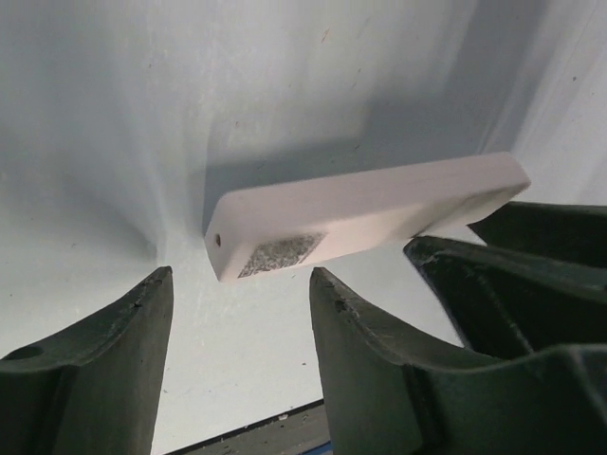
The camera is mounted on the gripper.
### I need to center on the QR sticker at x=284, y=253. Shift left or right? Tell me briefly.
Right, judging by the image.

